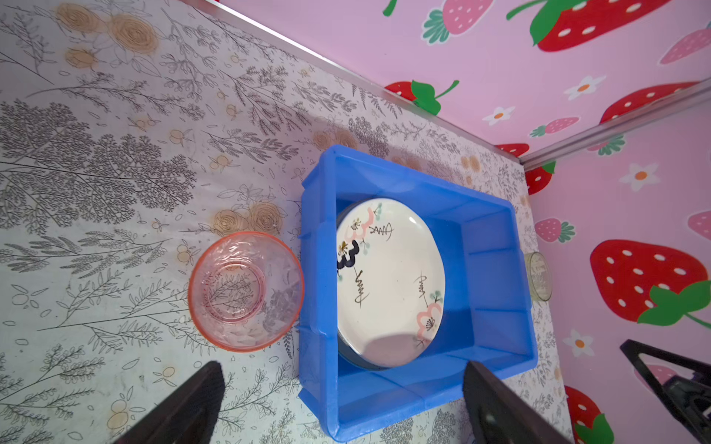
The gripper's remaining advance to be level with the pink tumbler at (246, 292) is 0.155 meters.
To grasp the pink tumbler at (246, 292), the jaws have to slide left.
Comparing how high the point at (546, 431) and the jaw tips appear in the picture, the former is lower.
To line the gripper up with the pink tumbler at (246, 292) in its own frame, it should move 0.105 meters to the left and 0.088 meters down.
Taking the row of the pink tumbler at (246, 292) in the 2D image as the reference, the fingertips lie below it.
